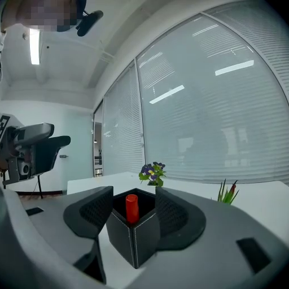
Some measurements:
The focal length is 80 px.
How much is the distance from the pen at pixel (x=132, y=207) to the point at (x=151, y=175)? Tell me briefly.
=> 0.8 ft or so.
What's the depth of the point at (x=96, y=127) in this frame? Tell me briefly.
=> It's roughly 7.3 ft from the lens.
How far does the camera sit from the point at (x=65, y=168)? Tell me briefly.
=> Approximately 5.1 ft.
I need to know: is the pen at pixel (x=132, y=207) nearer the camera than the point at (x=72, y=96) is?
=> Yes
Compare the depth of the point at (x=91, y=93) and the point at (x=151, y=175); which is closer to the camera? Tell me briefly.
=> The point at (x=151, y=175) is the nearer one.
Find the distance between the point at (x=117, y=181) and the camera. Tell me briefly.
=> I'd say 1.8 ft.
